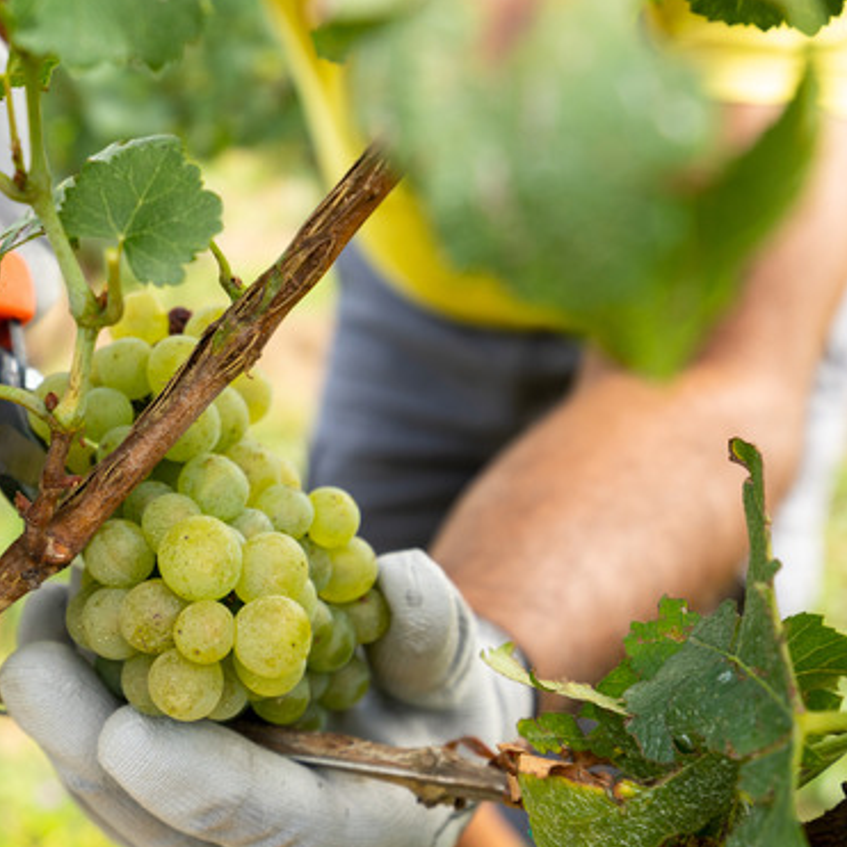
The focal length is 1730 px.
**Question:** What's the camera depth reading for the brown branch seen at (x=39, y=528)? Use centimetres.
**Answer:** 46.7

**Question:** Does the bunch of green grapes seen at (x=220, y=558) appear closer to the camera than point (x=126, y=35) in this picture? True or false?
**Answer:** False

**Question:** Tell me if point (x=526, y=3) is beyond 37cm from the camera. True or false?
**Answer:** False

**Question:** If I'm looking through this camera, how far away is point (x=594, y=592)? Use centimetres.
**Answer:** 78.3

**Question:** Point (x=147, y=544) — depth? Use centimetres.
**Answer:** 50.2

